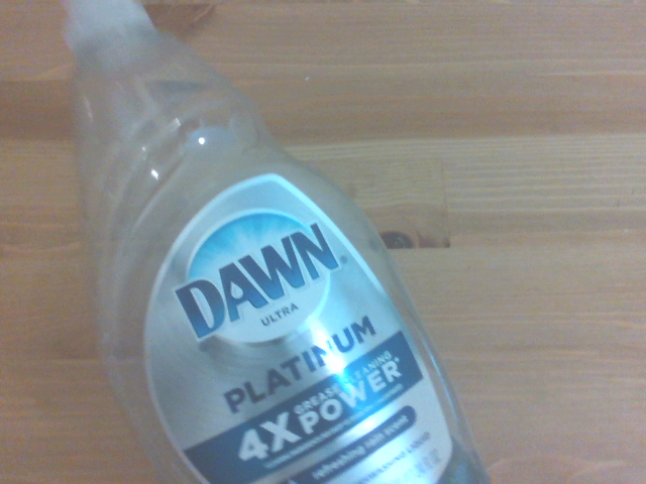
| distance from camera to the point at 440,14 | 33.1 centimeters |
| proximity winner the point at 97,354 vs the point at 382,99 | the point at 97,354 |
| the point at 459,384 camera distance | 26.6 centimeters |
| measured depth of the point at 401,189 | 29.5 centimeters |
